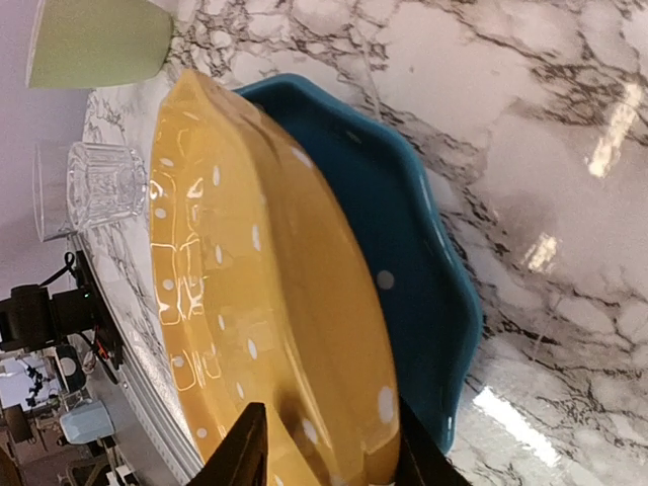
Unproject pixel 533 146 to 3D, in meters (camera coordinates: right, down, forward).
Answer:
(0.066, -0.029, 0.090)

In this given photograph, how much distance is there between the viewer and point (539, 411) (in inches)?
3.74

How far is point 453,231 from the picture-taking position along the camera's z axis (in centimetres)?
11.1

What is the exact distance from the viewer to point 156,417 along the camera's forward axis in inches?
13.74

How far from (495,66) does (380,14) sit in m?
0.051

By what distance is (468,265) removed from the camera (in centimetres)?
10.9

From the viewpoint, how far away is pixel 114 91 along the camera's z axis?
0.306 m

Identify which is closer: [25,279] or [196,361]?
[196,361]

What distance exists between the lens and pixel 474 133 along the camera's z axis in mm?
101

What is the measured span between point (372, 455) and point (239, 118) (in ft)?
0.267

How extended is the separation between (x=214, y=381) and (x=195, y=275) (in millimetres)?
57

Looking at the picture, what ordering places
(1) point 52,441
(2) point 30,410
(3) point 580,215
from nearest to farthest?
(3) point 580,215 → (2) point 30,410 → (1) point 52,441

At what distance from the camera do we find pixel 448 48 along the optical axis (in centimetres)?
10.1

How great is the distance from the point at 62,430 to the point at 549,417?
3539 millimetres

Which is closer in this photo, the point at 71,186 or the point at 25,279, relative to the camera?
the point at 71,186

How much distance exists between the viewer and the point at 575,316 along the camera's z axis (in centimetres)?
8.6

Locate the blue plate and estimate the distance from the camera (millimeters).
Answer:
(405, 233), 112 millimeters

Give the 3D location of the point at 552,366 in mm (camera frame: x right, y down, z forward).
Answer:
(78, 41, 92)
